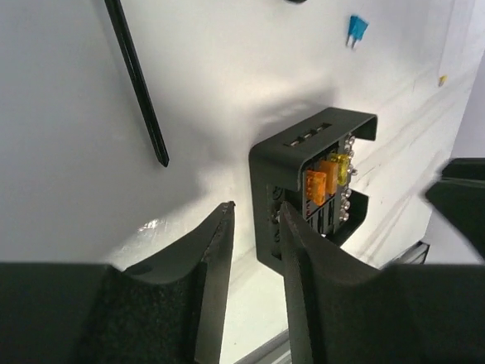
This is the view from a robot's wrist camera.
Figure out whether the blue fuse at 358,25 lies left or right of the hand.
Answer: From what I can see, right.
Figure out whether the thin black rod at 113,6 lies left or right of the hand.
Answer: From what I can see, left.
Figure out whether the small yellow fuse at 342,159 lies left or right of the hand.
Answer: From what I can see, right.
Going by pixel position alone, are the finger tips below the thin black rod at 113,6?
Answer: Yes.
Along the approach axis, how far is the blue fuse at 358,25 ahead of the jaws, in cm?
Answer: That'd be 12.4 cm.
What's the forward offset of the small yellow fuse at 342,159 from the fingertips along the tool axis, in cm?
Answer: Still 4.1 cm.
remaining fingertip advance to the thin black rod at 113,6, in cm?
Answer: 1.5 cm in the pointing direction.
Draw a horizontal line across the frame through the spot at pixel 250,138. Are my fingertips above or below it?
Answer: In the frame, the fingertips are below the spot at pixel 250,138.
